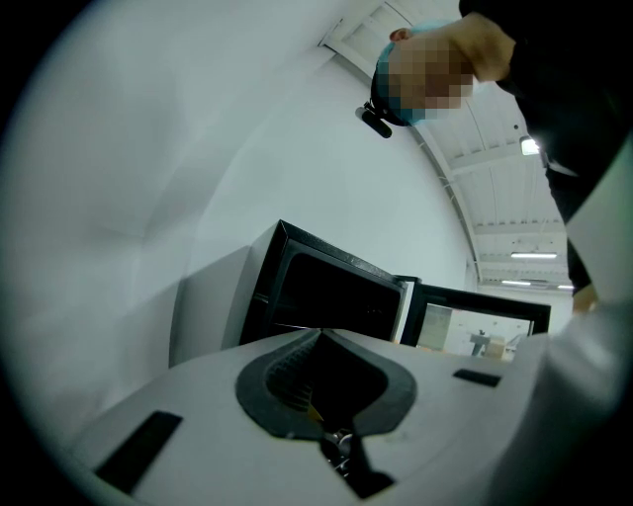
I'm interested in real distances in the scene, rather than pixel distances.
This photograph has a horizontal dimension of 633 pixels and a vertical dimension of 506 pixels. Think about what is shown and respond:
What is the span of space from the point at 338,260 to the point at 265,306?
5.11 inches

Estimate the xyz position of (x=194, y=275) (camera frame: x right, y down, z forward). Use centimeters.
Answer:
(-38.2, 6.9, 38.5)

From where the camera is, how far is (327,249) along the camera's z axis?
0.746ft

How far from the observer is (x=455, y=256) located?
1.992m

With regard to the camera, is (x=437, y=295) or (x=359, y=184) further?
(x=359, y=184)

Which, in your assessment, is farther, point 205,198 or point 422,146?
point 422,146

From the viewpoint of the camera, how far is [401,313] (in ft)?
1.183

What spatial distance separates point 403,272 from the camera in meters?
0.975

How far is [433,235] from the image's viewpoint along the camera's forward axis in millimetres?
1383

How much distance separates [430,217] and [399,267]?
0.922m

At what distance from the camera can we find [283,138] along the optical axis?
540 millimetres

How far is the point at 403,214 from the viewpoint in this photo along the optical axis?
1015mm

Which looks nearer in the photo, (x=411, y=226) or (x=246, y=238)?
(x=246, y=238)

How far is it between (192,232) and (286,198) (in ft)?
1.148

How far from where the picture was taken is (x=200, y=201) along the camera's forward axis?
39.0 centimetres

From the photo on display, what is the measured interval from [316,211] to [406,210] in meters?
0.858

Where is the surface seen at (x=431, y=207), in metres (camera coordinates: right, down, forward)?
(1.306, -0.527, 1.418)
